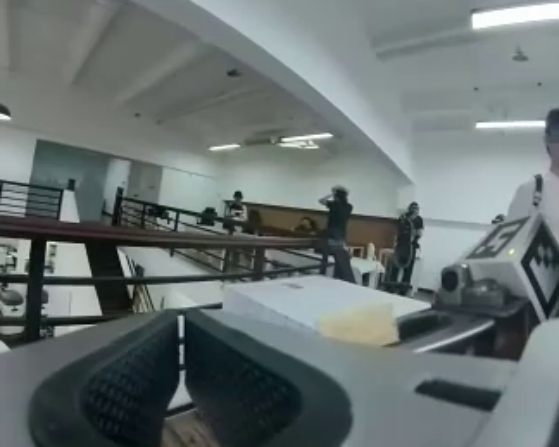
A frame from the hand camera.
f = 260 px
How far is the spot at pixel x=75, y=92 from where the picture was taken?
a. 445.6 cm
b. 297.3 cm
b. 297.3 cm
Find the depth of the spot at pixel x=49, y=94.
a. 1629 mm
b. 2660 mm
b. 2660 mm
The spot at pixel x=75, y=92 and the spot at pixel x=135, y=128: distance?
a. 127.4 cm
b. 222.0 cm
a. 127.4 cm
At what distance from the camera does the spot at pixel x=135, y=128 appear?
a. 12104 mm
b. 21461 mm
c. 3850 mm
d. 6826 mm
c. 3850 mm
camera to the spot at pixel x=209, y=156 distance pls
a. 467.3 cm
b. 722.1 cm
a. 467.3 cm
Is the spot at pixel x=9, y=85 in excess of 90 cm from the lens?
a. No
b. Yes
b. Yes
